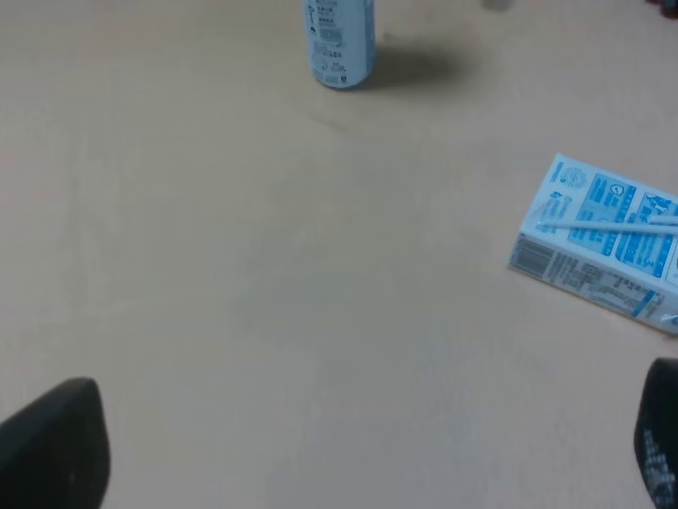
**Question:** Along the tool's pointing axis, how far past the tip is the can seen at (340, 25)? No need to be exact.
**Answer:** About 35cm

